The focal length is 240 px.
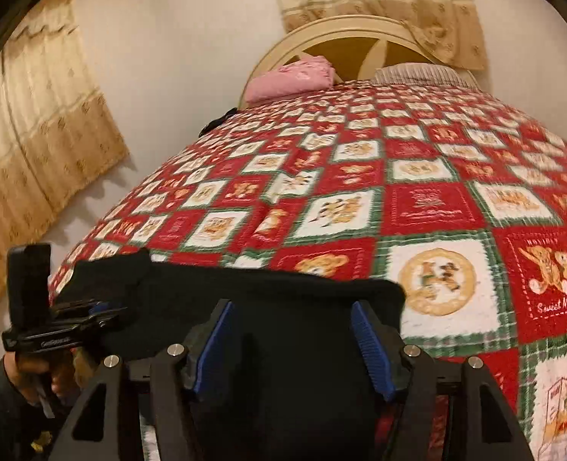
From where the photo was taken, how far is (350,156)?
1.163 ft

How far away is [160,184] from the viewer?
62.0cm

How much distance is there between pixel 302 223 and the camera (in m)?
0.238

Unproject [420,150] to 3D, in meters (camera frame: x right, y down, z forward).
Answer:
(0.216, -0.131, 0.310)

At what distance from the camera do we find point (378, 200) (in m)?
0.217

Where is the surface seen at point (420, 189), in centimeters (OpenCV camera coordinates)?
(14.0, -4.4, 20.7)

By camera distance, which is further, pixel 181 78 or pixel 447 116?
pixel 181 78

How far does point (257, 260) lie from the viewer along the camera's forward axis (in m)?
0.218

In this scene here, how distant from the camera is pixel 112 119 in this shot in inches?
46.45

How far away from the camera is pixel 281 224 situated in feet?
0.845

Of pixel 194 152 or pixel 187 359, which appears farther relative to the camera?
pixel 194 152

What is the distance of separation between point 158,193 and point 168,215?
0.665ft

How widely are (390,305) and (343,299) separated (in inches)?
1.12

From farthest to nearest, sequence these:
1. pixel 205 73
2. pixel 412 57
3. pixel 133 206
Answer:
pixel 205 73, pixel 412 57, pixel 133 206

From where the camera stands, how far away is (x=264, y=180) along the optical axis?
1.267 ft

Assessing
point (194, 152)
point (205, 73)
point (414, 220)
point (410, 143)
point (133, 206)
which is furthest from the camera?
point (205, 73)

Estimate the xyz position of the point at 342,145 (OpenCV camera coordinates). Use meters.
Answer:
(0.109, -0.160, 0.408)

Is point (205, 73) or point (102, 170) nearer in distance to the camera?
point (102, 170)

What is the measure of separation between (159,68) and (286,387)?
2.385m

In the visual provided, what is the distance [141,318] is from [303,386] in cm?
17.2

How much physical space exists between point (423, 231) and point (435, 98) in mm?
829

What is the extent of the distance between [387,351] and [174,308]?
0.176m

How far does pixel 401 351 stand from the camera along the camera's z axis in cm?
6.6
